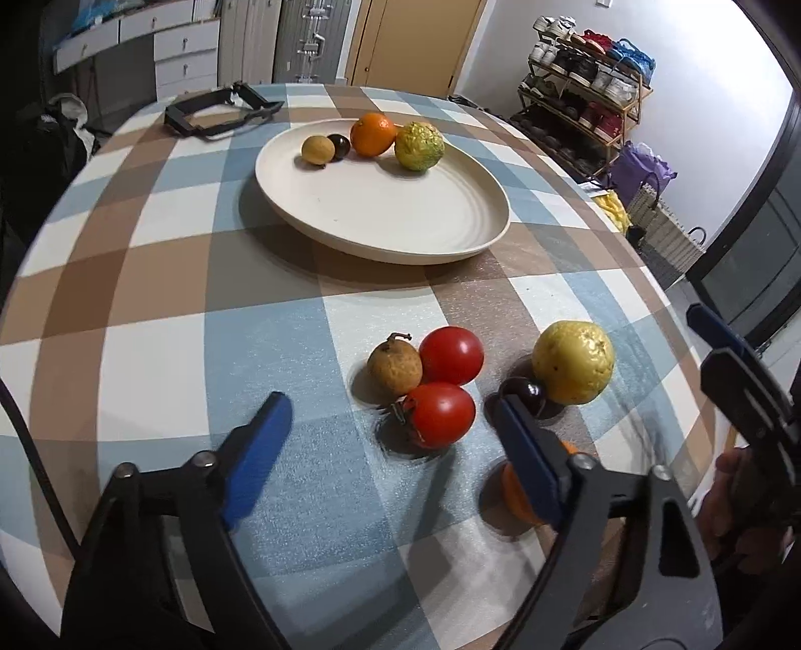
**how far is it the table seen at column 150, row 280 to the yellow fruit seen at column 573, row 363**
23.5 cm

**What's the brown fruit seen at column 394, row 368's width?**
2.3 cm

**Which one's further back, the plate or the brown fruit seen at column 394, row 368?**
The plate

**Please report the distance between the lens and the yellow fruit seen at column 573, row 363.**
12.7 cm

